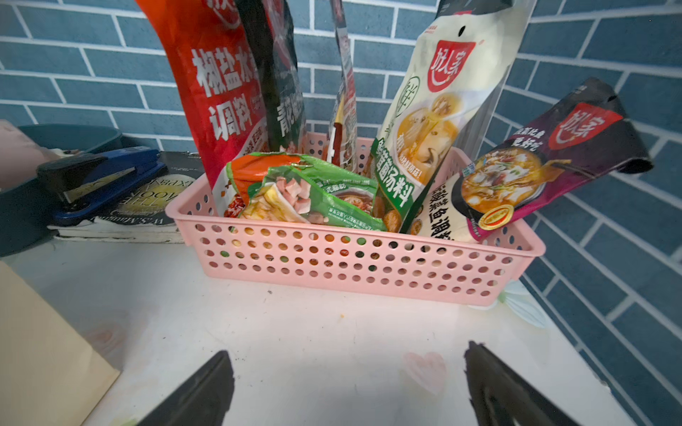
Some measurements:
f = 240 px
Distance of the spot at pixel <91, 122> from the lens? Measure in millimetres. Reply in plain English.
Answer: Estimated at 415 mm.
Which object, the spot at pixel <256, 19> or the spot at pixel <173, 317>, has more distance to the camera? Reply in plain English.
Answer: Farther: the spot at pixel <173, 317>
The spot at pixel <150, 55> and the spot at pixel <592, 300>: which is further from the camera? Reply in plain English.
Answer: The spot at pixel <150, 55>, by depth.
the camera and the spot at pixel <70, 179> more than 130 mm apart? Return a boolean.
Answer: True
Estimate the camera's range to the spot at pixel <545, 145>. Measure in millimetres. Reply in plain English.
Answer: I'd say 249 mm.
